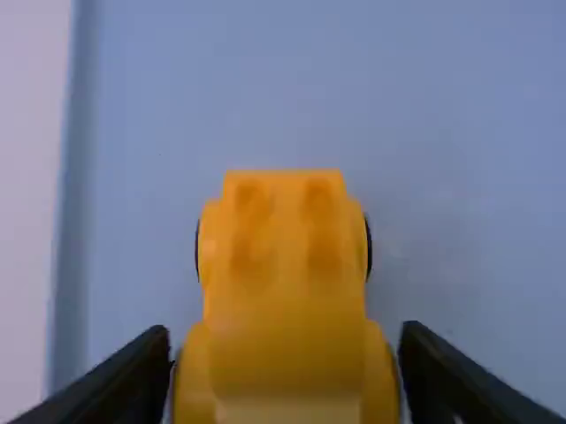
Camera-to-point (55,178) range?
156 millimetres
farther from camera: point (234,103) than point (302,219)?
Yes
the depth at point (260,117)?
165 millimetres
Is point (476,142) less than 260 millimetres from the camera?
Yes
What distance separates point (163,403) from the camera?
88 millimetres
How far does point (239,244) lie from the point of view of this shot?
76 millimetres
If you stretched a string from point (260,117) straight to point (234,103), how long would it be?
15 millimetres
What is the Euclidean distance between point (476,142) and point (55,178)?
195 millimetres
